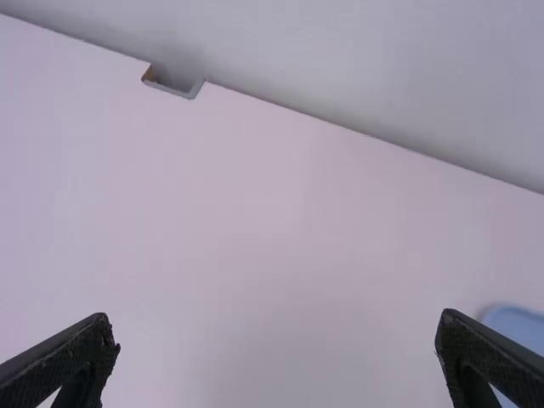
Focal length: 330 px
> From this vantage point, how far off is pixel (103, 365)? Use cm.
Approximately 9.0 centimetres
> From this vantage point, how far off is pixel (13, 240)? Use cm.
Approximately 27.6 centimetres
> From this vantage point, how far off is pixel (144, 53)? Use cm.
Approximately 39.9 centimetres
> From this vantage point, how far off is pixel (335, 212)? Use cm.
Approximately 32.1 centimetres
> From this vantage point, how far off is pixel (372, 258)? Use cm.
Approximately 30.5 centimetres
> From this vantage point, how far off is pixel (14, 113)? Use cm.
Approximately 32.9 centimetres
